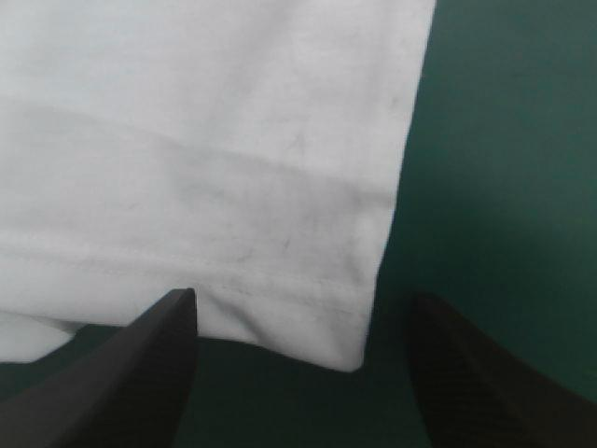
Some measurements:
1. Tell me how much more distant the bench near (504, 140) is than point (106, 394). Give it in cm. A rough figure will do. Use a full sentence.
The additional distance from the camera to the bench near (504, 140), beyond point (106, 394), is 4 cm.
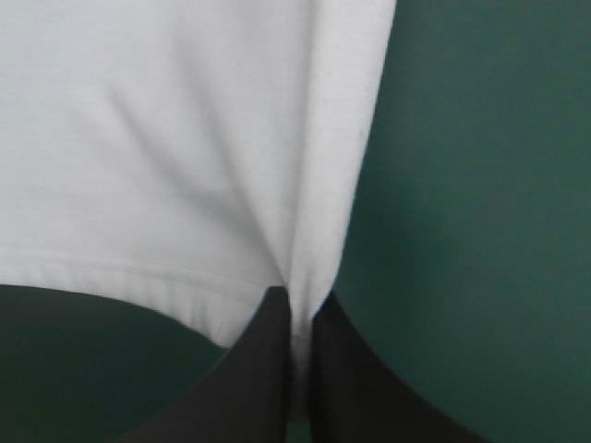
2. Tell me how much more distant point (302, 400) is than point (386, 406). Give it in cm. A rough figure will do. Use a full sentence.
The additional distance from the camera to point (302, 400), beyond point (386, 406), is 4 cm.
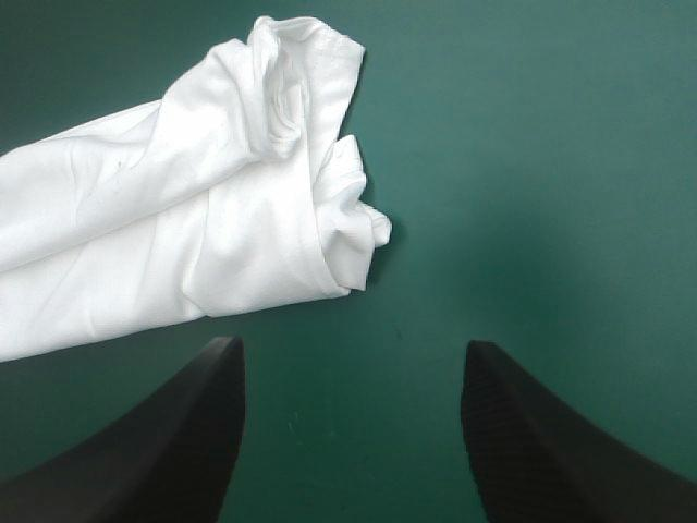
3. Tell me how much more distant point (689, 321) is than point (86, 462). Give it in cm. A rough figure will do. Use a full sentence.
The additional distance from the camera to point (689, 321), beyond point (86, 462), is 18 cm.
